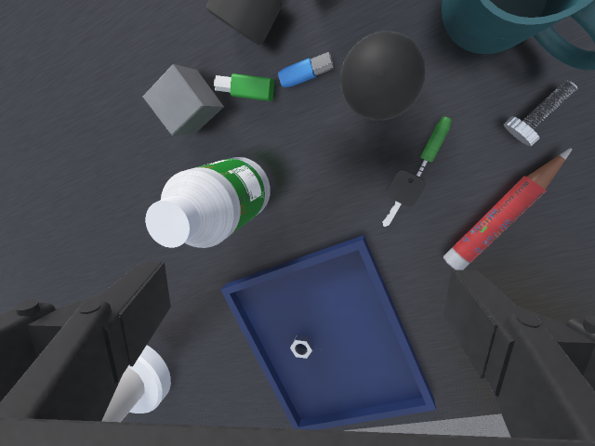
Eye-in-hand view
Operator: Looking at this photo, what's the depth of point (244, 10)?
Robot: 0.239 m from the camera.
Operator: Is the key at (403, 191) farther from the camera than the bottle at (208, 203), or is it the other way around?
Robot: The key.
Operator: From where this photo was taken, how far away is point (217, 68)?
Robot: Roughly 0.295 m.
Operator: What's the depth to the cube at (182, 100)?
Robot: I'd say 0.270 m.
